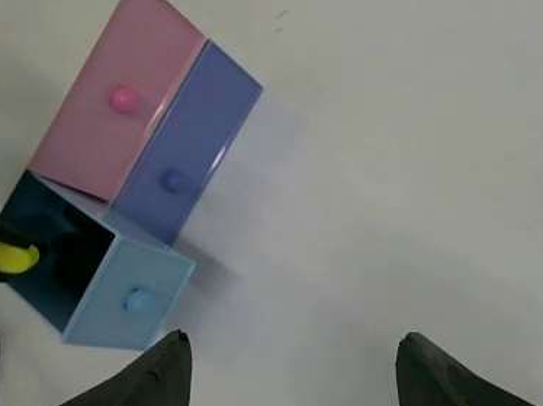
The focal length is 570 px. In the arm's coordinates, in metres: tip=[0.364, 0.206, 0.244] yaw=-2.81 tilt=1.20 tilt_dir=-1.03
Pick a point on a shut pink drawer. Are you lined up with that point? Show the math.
Shut pink drawer: at (122, 96)
Spot straight below the gripper: (488, 392)
Gap right in the picture ≈ -0.209 m
Gap up in the picture ≈ 0.208 m
Picture right, in the arm's axes = (cos(yaw), sin(yaw)) = (cos(-2.81), sin(-2.81)) = (-0.946, -0.326)
Picture up, in the arm's axes = (-sin(yaw), cos(yaw)) = (0.326, -0.946)
Move = gap right * picture right + gap up * picture up = -0.209 * (-0.946, -0.326) + 0.208 * (0.326, -0.946) = (0.266, -0.129) m
Goal = tip + move = (0.364, 0.206) + (0.266, -0.129) = (0.630, 0.077) m
Length of the move = sqrt(0.266^2 + (-0.129)^2) = 0.296 m
Lined up (within 0.02 m)? 0.296 >= 0.02, so no
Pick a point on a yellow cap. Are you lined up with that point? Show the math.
Yellow cap: at (9, 255)
Spot straight below the gripper: (488, 392)
Gap right in the picture ≈ -0.212 m
Gap up in the picture ≈ 0.071 m
Picture right, in the arm's axes = (cos(yaw), sin(yaw)) = (cos(-2.81), sin(-2.81)) = (-0.946, -0.326)
Picture up, in the arm's axes = (-sin(yaw), cos(yaw)) = (0.326, -0.946)
Move = gap right * picture right + gap up * picture up = -0.212 * (-0.946, -0.326) + 0.071 * (0.326, -0.946) = (0.224, 0.002) m
Goal = tip + move = (0.364, 0.206) + (0.224, 0.002) = (0.588, 0.208) m
Length of the move = sqrt(0.224^2 + 0.002^2) = 0.224 m
Lined up (within 0.02 m)? 0.224 >= 0.02, so no
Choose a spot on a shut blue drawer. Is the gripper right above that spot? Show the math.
Shut blue drawer: at (186, 145)
Spot straight below the gripper: (488, 392)
Gap right in the picture ≈ -0.216 m
Gap up in the picture ≈ 0.208 m
Picture right, in the arm's axes = (cos(yaw), sin(yaw)) = (cos(-2.81), sin(-2.81)) = (-0.946, -0.326)
Picture up, in the arm's axes = (-sin(yaw), cos(yaw)) = (0.326, -0.946)
Move = gap right * picture right + gap up * picture up = -0.216 * (-0.946, -0.326) + 0.208 * (0.326, -0.946) = (0.272, -0.126) m
Goal = tip + move = (0.364, 0.206) + (0.272, -0.126) = (0.636, 0.080) m
Length of the move = sqrt(0.272^2 + (-0.126)^2) = 0.300 m
Lined up (within 0.02 m)? 0.300 >= 0.02, so no
